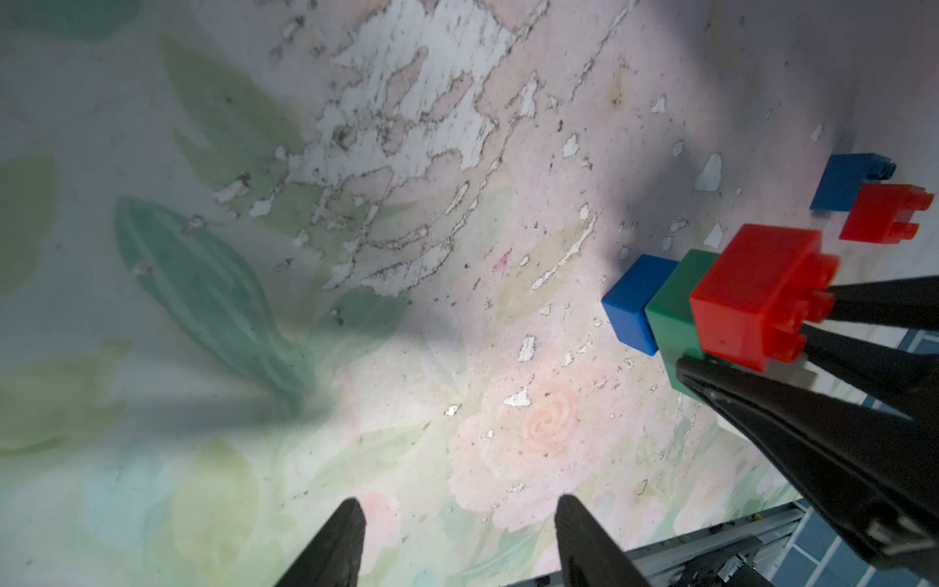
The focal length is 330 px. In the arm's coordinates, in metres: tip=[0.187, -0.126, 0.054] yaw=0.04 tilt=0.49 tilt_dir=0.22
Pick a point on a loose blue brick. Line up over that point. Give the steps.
Loose blue brick: at (846, 187)
Where the gripper would land: (410, 413)
Gap right in the picture ≈ 0.283 m
Gap up in the picture ≈ 0.073 m
Picture right, in the arm's axes = (cos(yaw), sin(yaw)) = (cos(0.04), sin(0.04)) = (0.999, 0.040)
Picture up, in the arm's axes = (-sin(yaw), cos(yaw)) = (-0.040, 0.999)
Move = gap right * picture right + gap up * picture up = 0.283 * (0.999, 0.040) + 0.073 * (-0.040, 0.999) = (0.280, 0.084) m
Goal = tip + move = (0.187, -0.126) + (0.280, 0.084) = (0.467, -0.042) m
Distance to move = sqrt(0.280^2 + 0.084^2) = 0.292 m
Lined up already (within 0.02 m)? 0.292 >= 0.02, so no
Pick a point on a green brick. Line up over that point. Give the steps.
Green brick: at (675, 309)
Where the gripper would land: (410, 413)
Gap right in the picture ≈ 0.094 m
Gap up in the picture ≈ 0.036 m
Picture right, in the arm's axes = (cos(yaw), sin(yaw)) = (cos(0.04), sin(0.04)) = (0.999, 0.040)
Picture up, in the arm's axes = (-sin(yaw), cos(yaw)) = (-0.040, 0.999)
Move = gap right * picture right + gap up * picture up = 0.094 * (0.999, 0.040) + 0.036 * (-0.040, 0.999) = (0.092, 0.040) m
Goal = tip + move = (0.187, -0.126) + (0.092, 0.040) = (0.279, -0.086) m
Distance to move = sqrt(0.092^2 + 0.040^2) = 0.100 m
Lined up already (within 0.02 m)? 0.100 >= 0.02, so no
